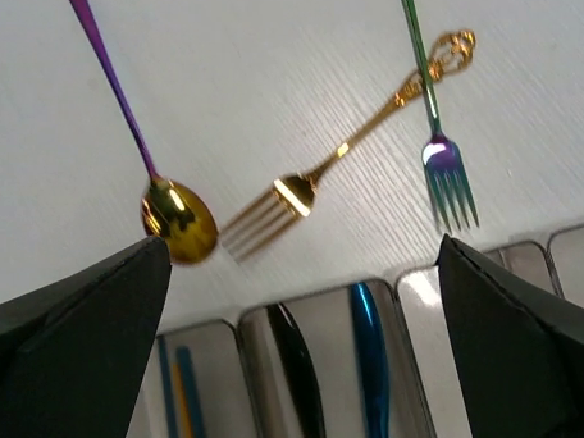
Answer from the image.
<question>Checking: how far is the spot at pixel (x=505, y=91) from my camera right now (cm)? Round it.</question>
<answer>30 centimetres.</answer>
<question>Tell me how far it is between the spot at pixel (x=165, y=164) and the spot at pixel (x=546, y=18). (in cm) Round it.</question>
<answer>26 centimetres.</answer>
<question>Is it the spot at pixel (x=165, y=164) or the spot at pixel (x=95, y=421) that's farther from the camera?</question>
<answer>The spot at pixel (x=165, y=164).</answer>
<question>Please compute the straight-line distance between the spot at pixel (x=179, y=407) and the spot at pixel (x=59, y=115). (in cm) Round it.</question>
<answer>20 centimetres.</answer>
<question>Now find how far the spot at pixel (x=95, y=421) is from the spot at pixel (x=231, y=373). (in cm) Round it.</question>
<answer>21 centimetres.</answer>
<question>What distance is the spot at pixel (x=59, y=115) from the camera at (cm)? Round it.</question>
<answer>32 centimetres.</answer>
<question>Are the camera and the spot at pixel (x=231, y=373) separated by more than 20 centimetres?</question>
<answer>Yes.</answer>
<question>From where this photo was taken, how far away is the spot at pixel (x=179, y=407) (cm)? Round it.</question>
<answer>31 centimetres.</answer>
